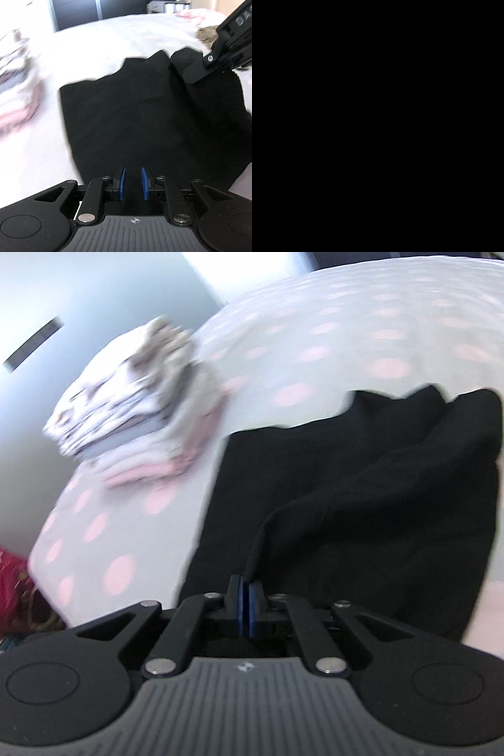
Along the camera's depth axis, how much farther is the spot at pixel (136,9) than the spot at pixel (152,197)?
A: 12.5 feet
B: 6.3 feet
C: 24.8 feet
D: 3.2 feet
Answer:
B
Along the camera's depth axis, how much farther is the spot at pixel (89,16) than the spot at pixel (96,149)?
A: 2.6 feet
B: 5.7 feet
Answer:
B
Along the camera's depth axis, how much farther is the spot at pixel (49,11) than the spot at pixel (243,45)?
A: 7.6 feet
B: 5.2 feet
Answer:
B
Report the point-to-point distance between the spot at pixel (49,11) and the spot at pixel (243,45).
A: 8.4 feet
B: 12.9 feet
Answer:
A
